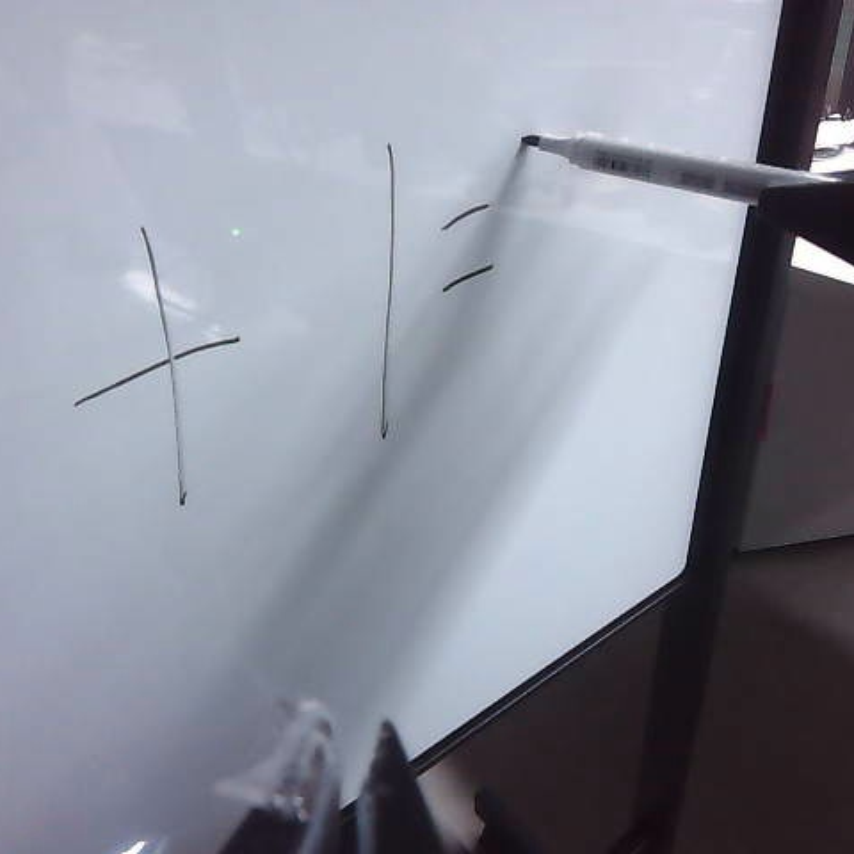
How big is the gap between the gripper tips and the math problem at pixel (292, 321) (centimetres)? 23.6
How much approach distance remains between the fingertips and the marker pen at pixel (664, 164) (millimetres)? 281
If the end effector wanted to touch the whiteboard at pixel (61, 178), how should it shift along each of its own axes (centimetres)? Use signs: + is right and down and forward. (-10.3, -2.7, 18.3)
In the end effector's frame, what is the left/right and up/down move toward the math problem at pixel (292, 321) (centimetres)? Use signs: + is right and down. (-4.6, 3.6)
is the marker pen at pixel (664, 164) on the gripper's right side Yes
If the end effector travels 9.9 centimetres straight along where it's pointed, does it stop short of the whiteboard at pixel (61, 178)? Yes
